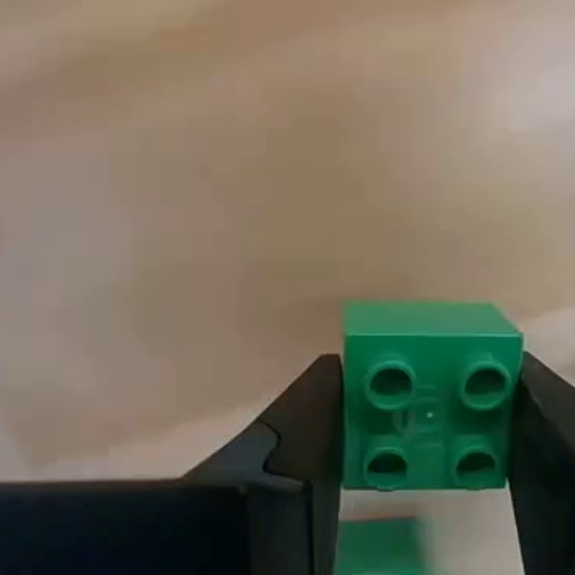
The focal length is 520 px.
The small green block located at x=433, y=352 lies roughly 23 mm from the fingertips.
